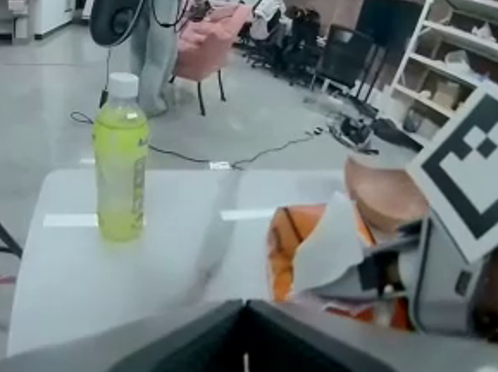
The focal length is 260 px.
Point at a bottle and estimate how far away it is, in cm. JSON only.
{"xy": [119, 133], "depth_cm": 24.5}
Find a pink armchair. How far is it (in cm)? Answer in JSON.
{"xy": [207, 42], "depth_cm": 168.8}
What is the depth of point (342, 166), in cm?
179.7
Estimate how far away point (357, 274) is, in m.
0.150
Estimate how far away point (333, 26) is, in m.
2.427
